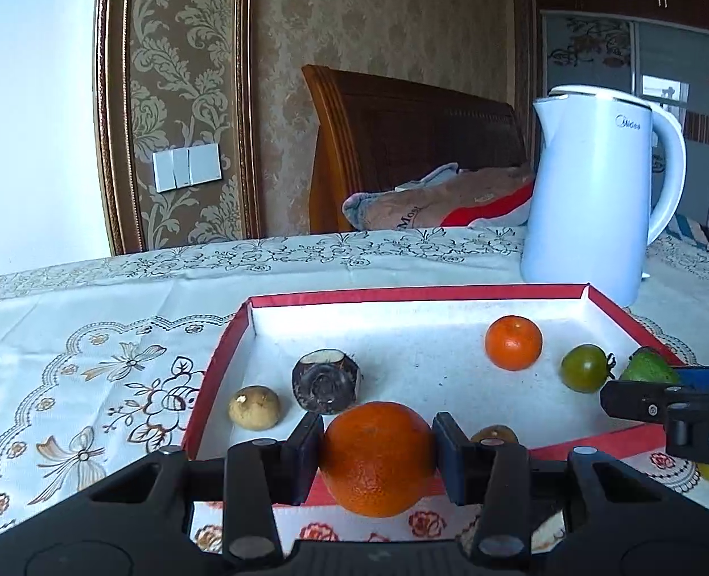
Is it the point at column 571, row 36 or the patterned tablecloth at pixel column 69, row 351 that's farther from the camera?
The point at column 571, row 36, I'd say.
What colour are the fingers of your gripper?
Black
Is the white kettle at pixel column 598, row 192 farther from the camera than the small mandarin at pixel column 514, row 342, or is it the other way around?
The white kettle is more distant.
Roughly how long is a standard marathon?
About 42 kilometres
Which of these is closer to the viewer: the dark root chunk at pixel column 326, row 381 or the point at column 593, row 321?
It's the dark root chunk at pixel column 326, row 381.
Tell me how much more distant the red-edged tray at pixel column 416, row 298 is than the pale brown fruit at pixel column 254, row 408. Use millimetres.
My estimate is 122 millimeters.
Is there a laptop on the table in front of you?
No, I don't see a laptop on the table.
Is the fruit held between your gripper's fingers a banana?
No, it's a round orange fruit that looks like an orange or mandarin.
